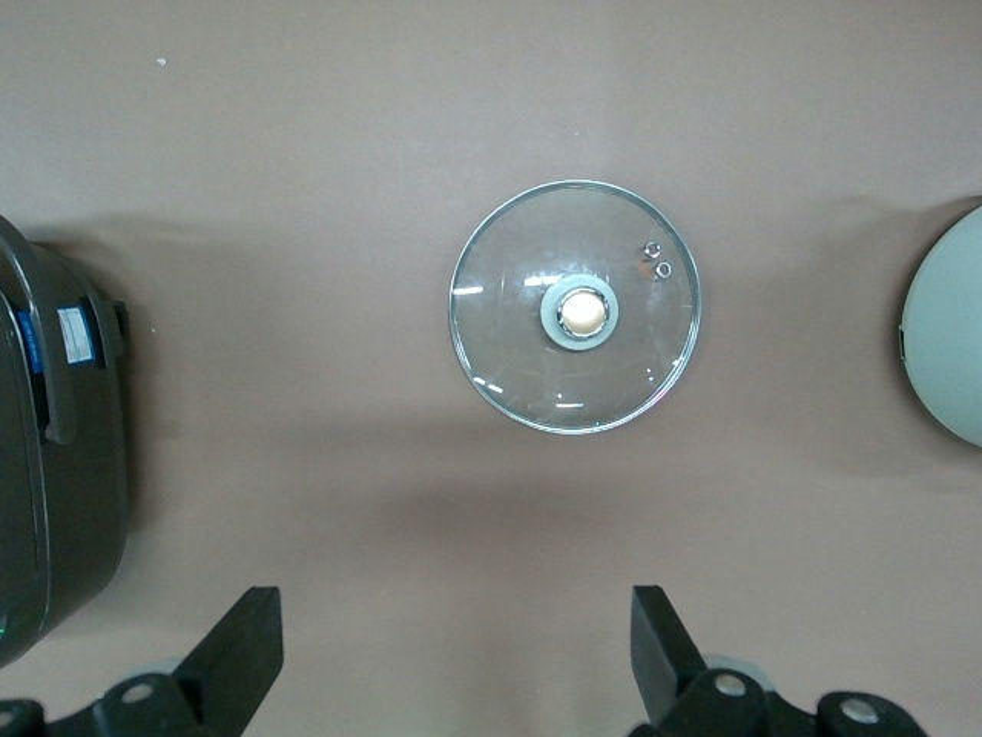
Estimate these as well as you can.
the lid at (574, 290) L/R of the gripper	right
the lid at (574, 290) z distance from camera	52 centimeters
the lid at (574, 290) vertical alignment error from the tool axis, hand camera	10 centimeters up
